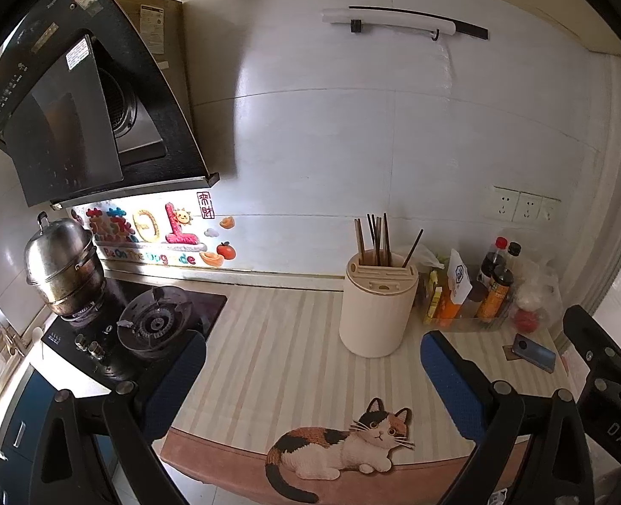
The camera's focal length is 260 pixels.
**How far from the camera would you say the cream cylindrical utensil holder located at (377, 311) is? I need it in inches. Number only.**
17.8

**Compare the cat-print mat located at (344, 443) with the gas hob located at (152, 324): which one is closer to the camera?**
cat-print mat

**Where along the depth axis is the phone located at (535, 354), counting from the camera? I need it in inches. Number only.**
17.1

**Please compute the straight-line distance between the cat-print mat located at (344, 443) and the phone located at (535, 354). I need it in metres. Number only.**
0.524

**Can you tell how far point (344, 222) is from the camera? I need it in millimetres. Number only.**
591

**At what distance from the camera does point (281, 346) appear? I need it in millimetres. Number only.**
558

